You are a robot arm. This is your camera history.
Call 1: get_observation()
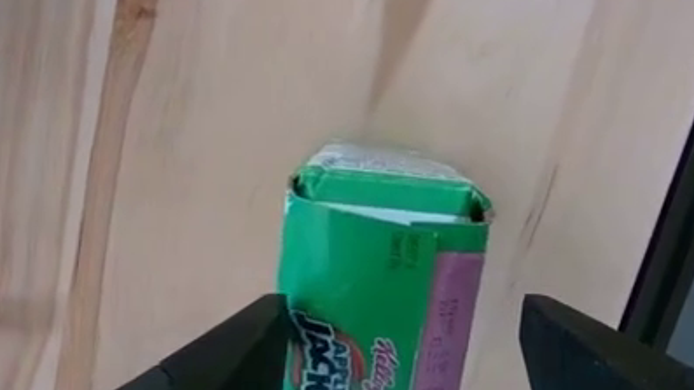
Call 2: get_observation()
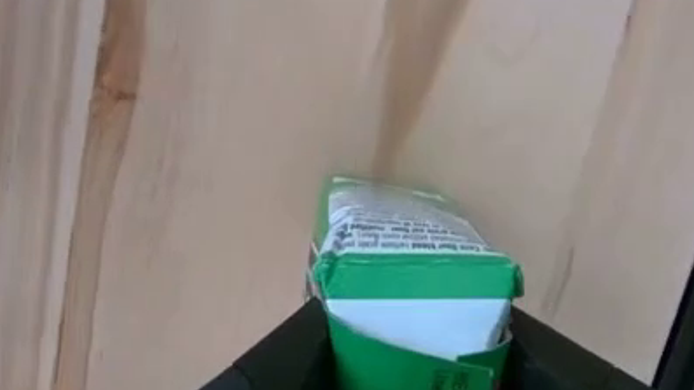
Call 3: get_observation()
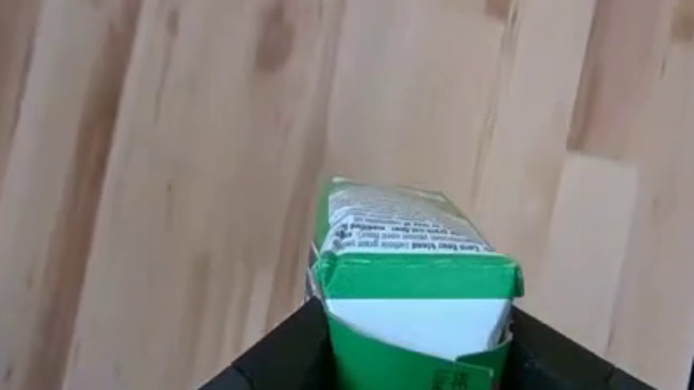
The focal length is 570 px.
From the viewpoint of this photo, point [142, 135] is 28cm away.
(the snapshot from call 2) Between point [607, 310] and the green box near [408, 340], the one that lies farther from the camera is point [607, 310].
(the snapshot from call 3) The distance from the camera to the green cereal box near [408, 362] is 8cm.
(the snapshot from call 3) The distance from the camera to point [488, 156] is 29cm.
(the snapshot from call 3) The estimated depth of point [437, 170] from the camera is 29cm.
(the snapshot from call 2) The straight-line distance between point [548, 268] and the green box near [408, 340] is 15cm.
